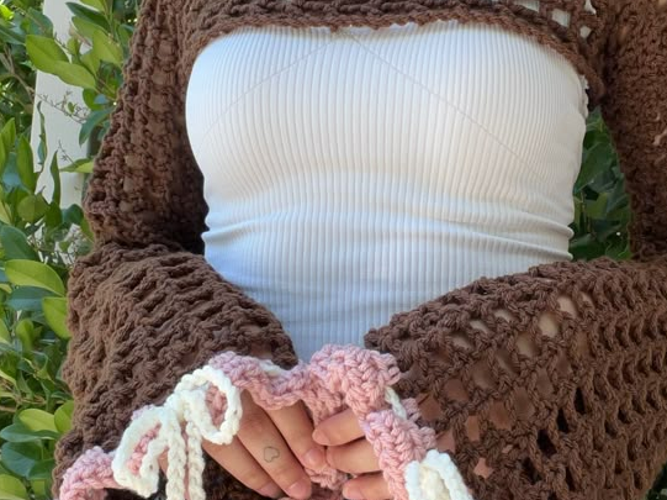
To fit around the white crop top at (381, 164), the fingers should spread 27.5 cm.
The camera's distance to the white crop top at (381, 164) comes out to 101.4 cm.
